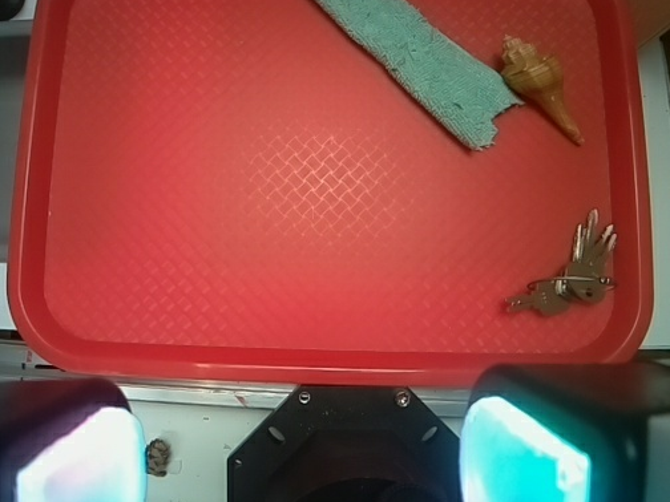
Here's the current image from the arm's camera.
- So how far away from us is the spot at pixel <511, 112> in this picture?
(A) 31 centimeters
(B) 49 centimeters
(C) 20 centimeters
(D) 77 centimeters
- A
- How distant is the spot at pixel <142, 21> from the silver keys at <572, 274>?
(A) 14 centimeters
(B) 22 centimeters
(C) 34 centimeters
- C
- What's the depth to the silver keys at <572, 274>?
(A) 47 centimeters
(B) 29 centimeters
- B
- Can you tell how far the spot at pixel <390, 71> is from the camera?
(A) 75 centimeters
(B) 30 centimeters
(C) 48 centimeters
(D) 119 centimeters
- B
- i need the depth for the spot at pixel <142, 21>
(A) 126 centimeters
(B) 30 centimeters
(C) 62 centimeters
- B
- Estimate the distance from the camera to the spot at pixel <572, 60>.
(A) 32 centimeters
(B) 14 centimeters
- A
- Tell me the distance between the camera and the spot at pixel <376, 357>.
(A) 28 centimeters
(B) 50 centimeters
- A
